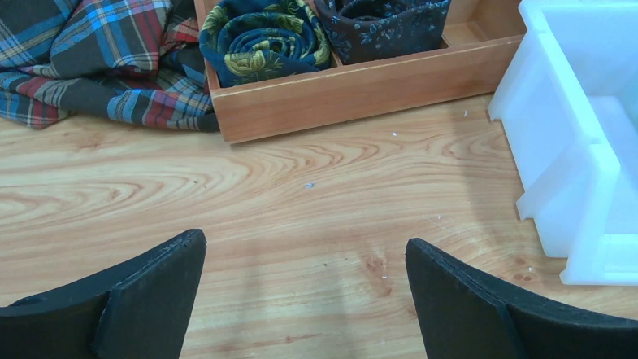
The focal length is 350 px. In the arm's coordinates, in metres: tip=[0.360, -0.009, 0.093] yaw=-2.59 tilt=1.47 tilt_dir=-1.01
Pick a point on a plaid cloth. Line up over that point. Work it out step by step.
Plaid cloth: at (60, 57)
Where the gripper would land: (315, 302)
Gap right in the picture ~ -0.212 m
Gap up in the picture ~ 0.190 m
Picture right, in the arm's axes = (cos(yaw), sin(yaw)) = (cos(-2.59), sin(-2.59)) = (-0.852, -0.524)
Picture up, in the arm's axes = (-sin(yaw), cos(yaw)) = (0.524, -0.852)
Move = gap right * picture right + gap up * picture up = -0.212 * (-0.852, -0.524) + 0.190 * (0.524, -0.852) = (0.280, -0.051) m
New position = tip + move = (0.360, -0.009) + (0.280, -0.051) = (0.640, -0.060) m
Length of the move = sqrt(0.280**2 + (-0.051)**2) = 0.285 m
Lined up before the move (within 0.02 m)? 0.285 >= 0.02, so no
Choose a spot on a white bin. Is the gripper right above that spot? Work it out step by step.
White bin: at (567, 105)
Where the gripper would land: (315, 302)
Gap right in the picture ~ 0.141 m
Gap up in the picture ~ 0.081 m
Picture right, in the arm's axes = (cos(yaw), sin(yaw)) = (cos(-2.59), sin(-2.59)) = (-0.852, -0.524)
Picture up, in the arm's axes = (-sin(yaw), cos(yaw)) = (0.524, -0.852)
Move = gap right * picture right + gap up * picture up = 0.141 * (-0.852, -0.524) + 0.081 * (0.524, -0.852) = (-0.078, -0.143) m
New position = tip + move = (0.360, -0.009) + (-0.078, -0.143) = (0.282, -0.152) m
Length of the move = sqrt((-0.078)**2 + (-0.143)**2) = 0.163 m
Lined up (within 0.02 m)? 0.163 >= 0.02, so no
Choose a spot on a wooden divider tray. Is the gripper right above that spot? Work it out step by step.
Wooden divider tray: at (271, 107)
Where the gripper would land: (315, 302)
Gap right in the picture ~ -0.029 m
Gap up in the picture ~ 0.121 m
Picture right, in the arm's axes = (cos(yaw), sin(yaw)) = (cos(-2.59), sin(-2.59)) = (-0.852, -0.524)
Picture up, in the arm's axes = (-sin(yaw), cos(yaw)) = (0.524, -0.852)
Move = gap right * picture right + gap up * picture up = -0.029 * (-0.852, -0.524) + 0.121 * (0.524, -0.852) = (0.088, -0.088) m
New position = tip + move = (0.360, -0.009) + (0.088, -0.088) = (0.448, -0.097) m
Length of the move = sqrt(0.088**2 + (-0.088)**2) = 0.124 m
Lined up (within 0.02 m)? 0.124 >= 0.02, so no
